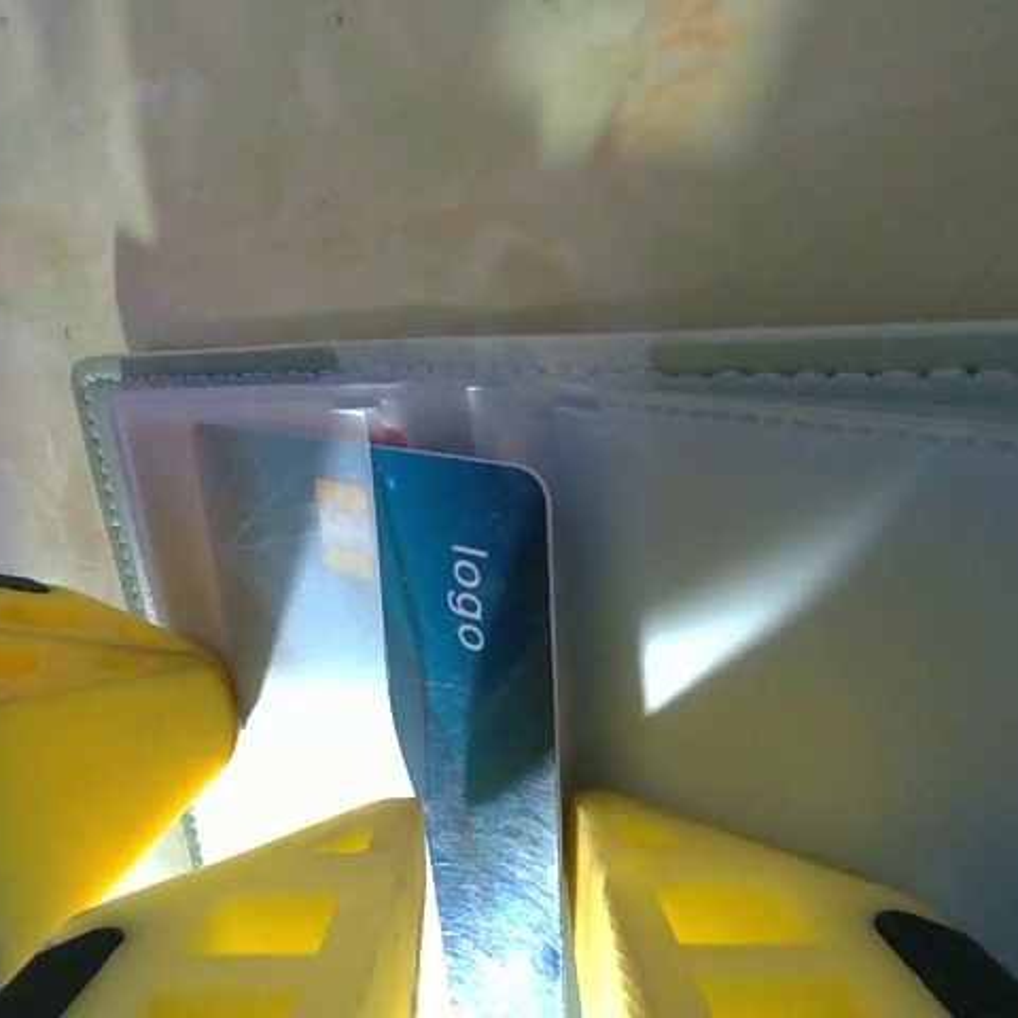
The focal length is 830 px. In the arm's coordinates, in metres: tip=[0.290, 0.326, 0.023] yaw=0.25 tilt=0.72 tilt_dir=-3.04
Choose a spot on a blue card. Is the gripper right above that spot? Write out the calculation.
Blue card: at (465, 637)
Spot straight below the gripper: (496, 833)
Offset right in the picture ≈ -0.002 m
Offset up in the picture ≈ 0.025 m
Picture right, in the arm's axes = (cos(yaw), sin(yaw)) = (cos(0.25), sin(0.25)) = (0.969, 0.247)
Picture up, in the arm's axes = (-sin(yaw), cos(yaw)) = (-0.247, 0.969)
Move = offset right × picture right + offset up × picture up = -0.002 × (0.969, 0.247) + 0.025 × (-0.247, 0.969) = (-0.008, 0.024) m
Target = tip + move = (0.290, 0.326) + (-0.008, 0.024) = (0.282, 0.350) m
Length of the move = √((-0.008)² + 0.024²) = 0.025 m
Lined up (within 0.02 m)? 0.025 ≥ 0.02, so no
